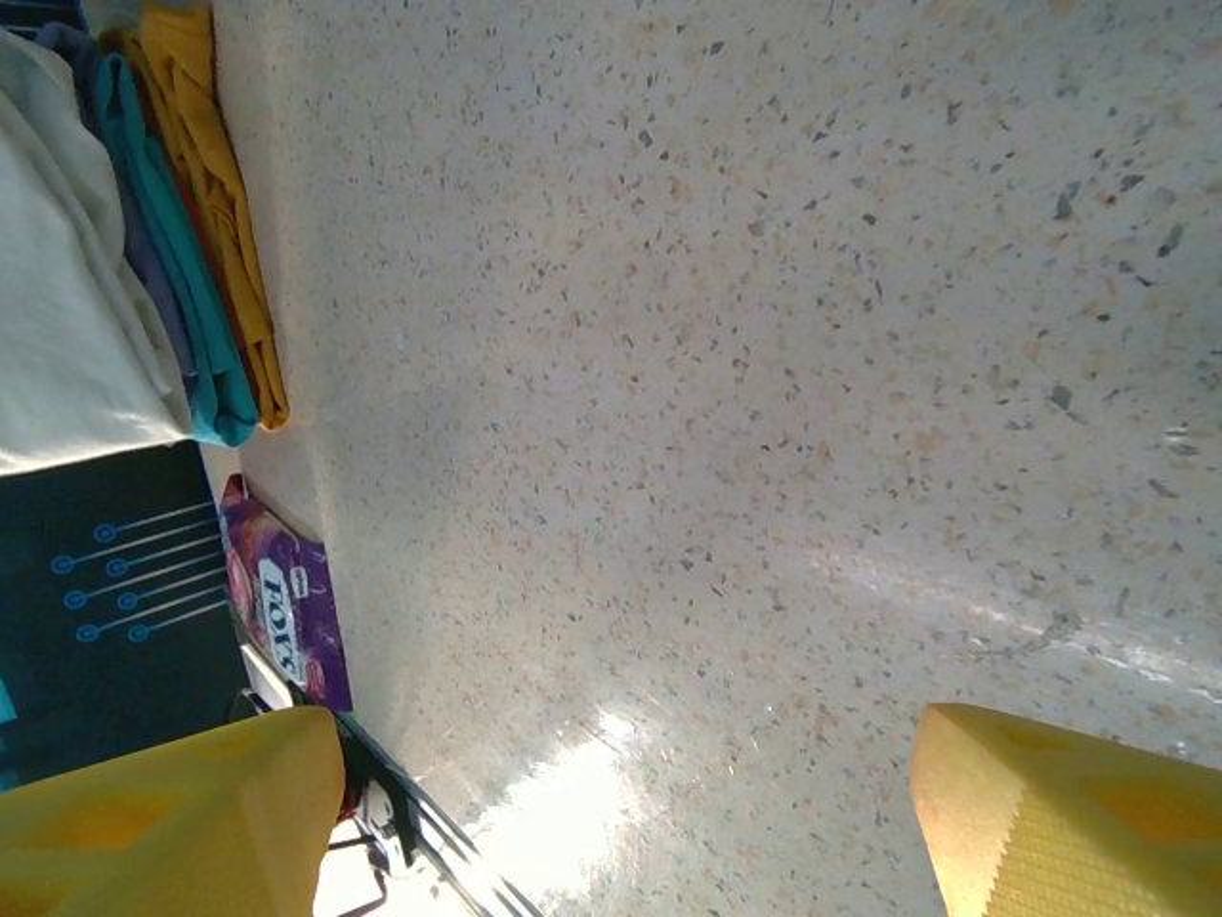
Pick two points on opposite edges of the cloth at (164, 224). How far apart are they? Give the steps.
Actual span ≈ 20.8 cm
Edge pixels: (111, 54), (234, 446)
Span in pixels = √((234 - 111)² + (446 - 54)²) = 411 px
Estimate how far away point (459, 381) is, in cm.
28.3
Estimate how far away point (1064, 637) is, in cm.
13.7
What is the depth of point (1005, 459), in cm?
13.7
